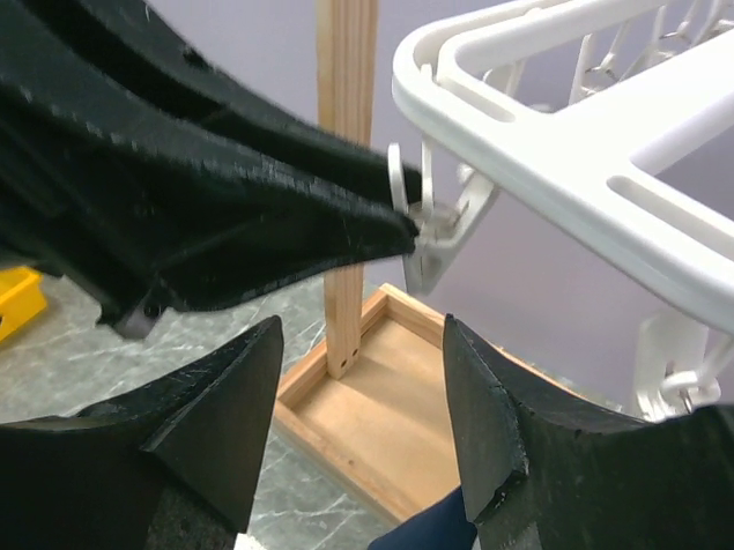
Depth check: is point (275, 529) in front of point (655, 98) from the camera's point of view? Yes or no?
Answer: no
Which is closest to the camera between point (176, 325) and point (525, 483)?
Answer: point (525, 483)
Which of these is closer to the viewer: point (32, 96) or point (231, 121)?
Answer: point (32, 96)
Find the distance between point (32, 96) and point (525, 483).
Answer: roughly 12.5 centimeters
Could you check if point (363, 481) is closer to the camera than 30 centimeters? Yes or no?
Answer: no
